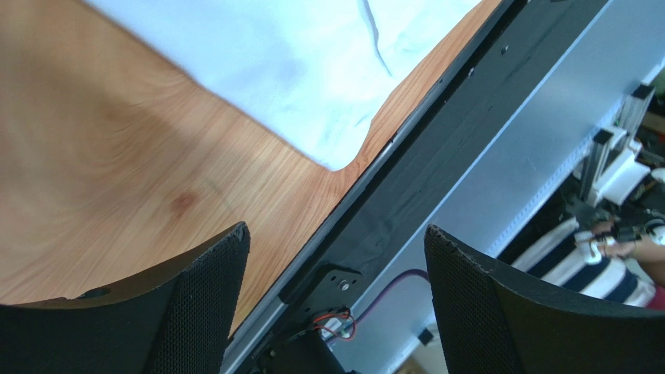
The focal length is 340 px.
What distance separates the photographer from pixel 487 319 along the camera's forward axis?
0.279 ft

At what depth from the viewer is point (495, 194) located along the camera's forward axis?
48.3 centimetres

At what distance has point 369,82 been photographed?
0.208 meters

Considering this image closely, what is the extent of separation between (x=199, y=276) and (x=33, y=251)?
111mm

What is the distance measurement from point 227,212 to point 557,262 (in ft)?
3.210

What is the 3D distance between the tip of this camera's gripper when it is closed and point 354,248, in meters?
0.179

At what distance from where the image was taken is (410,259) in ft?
1.392

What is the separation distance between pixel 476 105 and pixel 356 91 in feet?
0.526

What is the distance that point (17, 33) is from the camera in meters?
0.108

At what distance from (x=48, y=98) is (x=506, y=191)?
1.751 feet

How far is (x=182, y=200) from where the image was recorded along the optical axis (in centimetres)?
18.2

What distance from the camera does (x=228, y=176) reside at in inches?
7.52

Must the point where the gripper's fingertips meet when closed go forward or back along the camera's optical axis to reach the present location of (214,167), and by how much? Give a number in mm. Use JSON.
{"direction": "forward", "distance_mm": 33}

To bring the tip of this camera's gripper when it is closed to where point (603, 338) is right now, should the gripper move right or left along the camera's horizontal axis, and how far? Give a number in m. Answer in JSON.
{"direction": "right", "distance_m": 0.040}

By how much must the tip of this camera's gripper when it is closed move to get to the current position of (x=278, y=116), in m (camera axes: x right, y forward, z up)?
(-0.031, 0.035, 0.060)

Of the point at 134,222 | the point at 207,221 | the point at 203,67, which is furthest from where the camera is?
the point at 207,221

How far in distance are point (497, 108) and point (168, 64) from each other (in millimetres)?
304

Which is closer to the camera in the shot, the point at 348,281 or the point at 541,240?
the point at 348,281

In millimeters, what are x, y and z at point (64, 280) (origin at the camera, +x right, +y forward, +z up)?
(-136, 166, -45)

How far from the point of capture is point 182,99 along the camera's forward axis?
0.151m

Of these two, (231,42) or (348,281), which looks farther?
(348,281)

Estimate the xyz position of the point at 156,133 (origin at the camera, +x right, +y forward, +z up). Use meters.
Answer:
(-0.082, 0.152, 0.026)

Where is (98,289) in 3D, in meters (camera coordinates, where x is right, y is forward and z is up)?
(-0.058, 0.080, -0.024)

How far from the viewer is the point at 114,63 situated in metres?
0.128

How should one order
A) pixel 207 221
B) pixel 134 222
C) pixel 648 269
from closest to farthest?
pixel 134 222 → pixel 207 221 → pixel 648 269

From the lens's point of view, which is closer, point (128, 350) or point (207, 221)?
point (128, 350)

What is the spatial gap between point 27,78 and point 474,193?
0.423 metres
